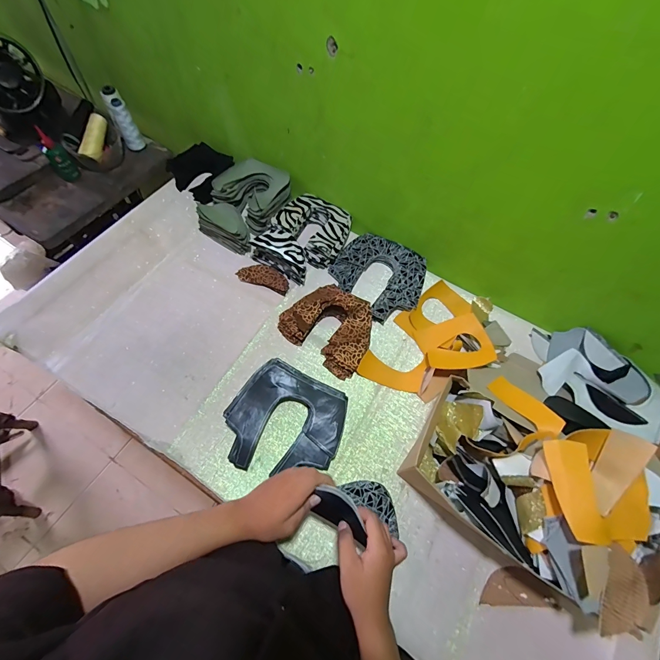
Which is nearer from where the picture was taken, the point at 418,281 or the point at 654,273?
the point at 654,273

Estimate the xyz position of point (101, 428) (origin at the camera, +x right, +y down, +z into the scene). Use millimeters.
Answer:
(-858, 369, 1236)

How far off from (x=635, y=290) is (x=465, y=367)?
0.298 meters

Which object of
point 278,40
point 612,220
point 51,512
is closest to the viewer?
point 612,220

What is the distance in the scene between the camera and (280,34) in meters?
0.537

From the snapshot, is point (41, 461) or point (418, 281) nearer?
point (418, 281)

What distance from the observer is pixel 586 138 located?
0.433 meters

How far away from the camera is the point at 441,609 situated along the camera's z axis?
1.595 feet

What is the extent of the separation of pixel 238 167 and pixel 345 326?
47.3 cm

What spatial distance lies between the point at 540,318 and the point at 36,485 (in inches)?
65.39

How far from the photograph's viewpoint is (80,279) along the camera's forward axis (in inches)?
26.91

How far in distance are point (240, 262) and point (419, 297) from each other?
0.393 meters

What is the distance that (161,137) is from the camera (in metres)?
0.870

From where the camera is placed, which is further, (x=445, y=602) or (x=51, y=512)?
(x=51, y=512)

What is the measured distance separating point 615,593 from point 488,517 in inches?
6.03

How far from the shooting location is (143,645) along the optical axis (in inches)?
7.69

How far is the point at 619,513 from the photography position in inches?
16.76

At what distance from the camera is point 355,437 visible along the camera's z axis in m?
0.577

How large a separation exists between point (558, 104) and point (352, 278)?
42.0cm

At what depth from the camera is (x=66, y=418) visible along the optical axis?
1222mm

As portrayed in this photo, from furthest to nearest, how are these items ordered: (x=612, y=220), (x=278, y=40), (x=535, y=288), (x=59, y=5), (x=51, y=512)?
(x=51, y=512) > (x=59, y=5) > (x=535, y=288) > (x=278, y=40) > (x=612, y=220)

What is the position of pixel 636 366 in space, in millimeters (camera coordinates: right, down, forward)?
(563, 66, 606)

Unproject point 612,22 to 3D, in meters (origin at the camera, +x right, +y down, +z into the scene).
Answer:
(0.311, -0.338, 0.362)
